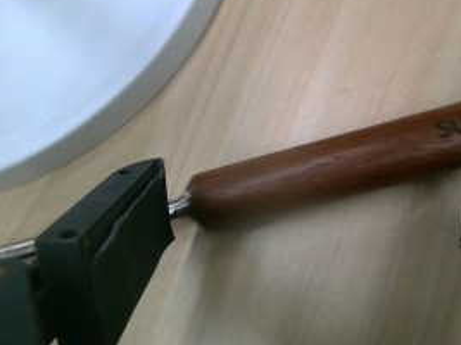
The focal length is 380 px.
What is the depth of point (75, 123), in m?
0.12
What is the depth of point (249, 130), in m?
0.12
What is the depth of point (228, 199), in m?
0.11
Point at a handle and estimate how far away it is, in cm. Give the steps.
Pixel: (397, 149)
Opposite edges: (414, 114), (429, 169)
Size in the image = sqrt((429 - 414)**2 + (169 - 114)**2) = 57 px
True size ~ 1.6 cm
Distance from the camera = focal length * true size / size in the image = 380 * 1.6 / 57 = 10.7 cm
